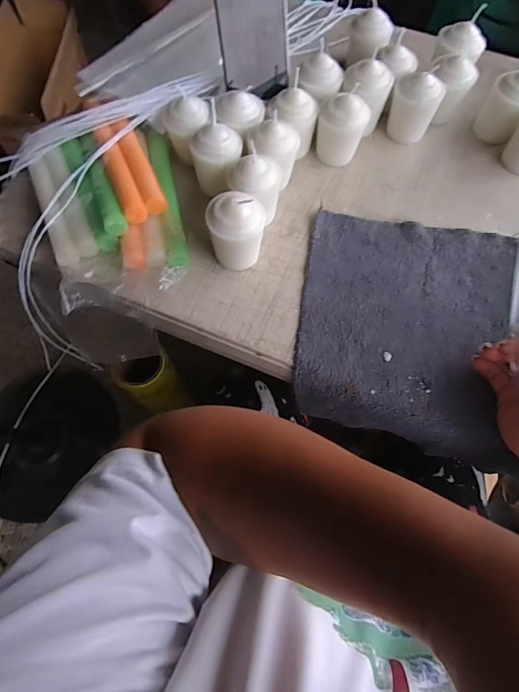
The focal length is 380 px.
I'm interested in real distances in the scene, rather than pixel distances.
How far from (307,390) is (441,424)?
0.129m

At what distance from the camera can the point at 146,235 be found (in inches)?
15.86

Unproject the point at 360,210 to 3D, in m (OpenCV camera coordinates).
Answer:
(0.121, -0.163, 0.451)

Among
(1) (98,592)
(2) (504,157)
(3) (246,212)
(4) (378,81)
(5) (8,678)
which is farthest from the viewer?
(2) (504,157)

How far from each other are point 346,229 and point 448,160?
0.188 m

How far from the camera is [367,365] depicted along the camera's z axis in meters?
0.372

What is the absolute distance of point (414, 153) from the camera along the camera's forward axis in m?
0.489

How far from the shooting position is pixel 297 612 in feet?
0.663

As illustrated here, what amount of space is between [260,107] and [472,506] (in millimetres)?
549

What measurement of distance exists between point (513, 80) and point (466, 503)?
0.518m

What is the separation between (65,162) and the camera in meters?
0.443

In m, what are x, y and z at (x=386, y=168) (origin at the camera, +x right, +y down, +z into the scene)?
(0.162, -0.226, 0.479)

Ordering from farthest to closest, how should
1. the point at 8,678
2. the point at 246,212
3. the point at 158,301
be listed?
1. the point at 158,301
2. the point at 246,212
3. the point at 8,678

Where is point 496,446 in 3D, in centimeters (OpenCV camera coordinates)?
(22.2, 9.5, 35.2)

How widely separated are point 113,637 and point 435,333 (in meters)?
0.360

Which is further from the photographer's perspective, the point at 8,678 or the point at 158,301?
the point at 158,301

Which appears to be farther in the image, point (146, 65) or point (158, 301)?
point (146, 65)

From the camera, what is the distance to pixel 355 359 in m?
0.374

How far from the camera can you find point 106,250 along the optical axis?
0.411m

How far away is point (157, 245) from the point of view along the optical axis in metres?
0.402

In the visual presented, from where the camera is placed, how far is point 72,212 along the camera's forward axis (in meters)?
0.411

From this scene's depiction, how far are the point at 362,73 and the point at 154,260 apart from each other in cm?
32.7

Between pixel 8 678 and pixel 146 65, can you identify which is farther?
pixel 146 65
